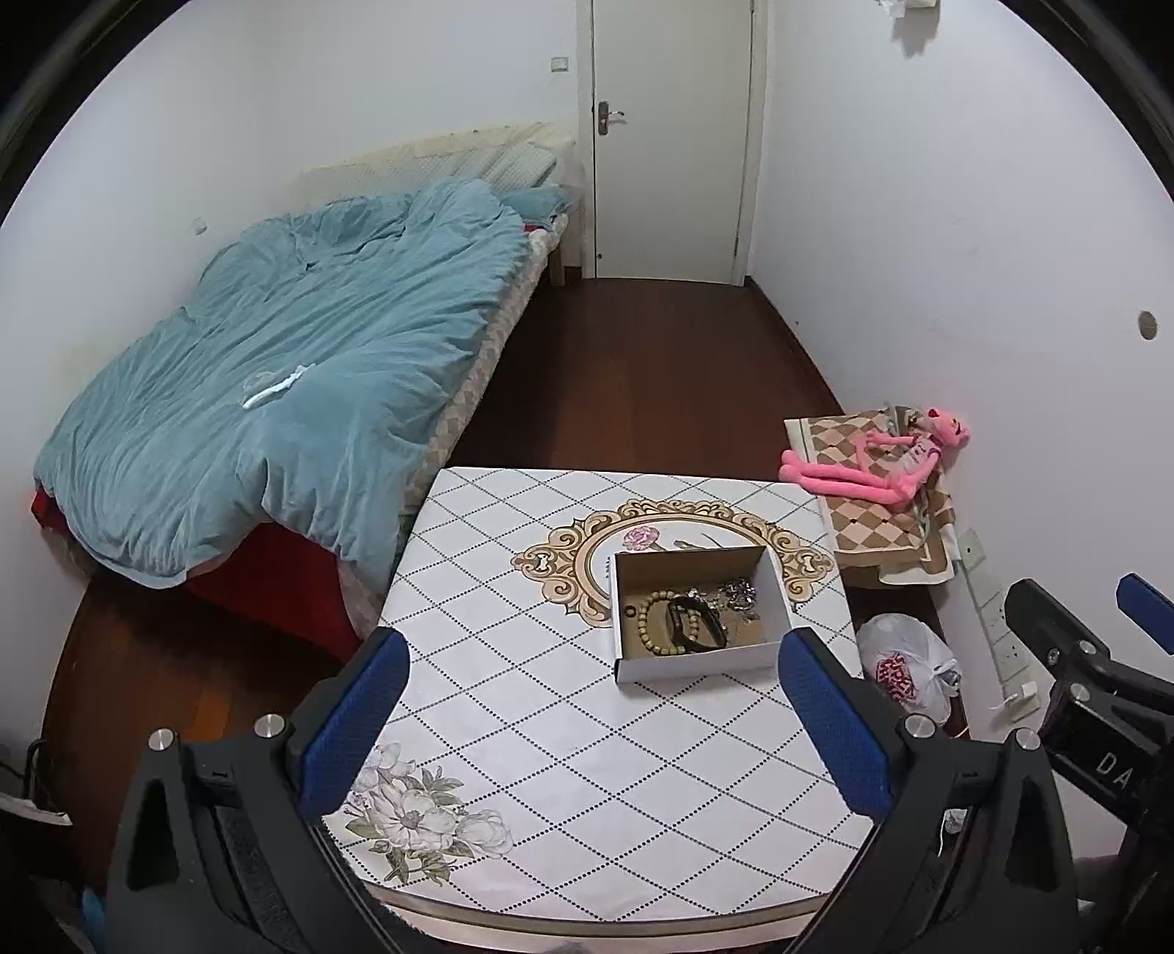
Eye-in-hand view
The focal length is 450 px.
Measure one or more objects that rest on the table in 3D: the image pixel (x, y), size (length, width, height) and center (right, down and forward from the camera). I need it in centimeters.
- white cardboard box: [632, 574], [19.4, 13.9, 6.1], [12.4, 15.0, 45.7] cm

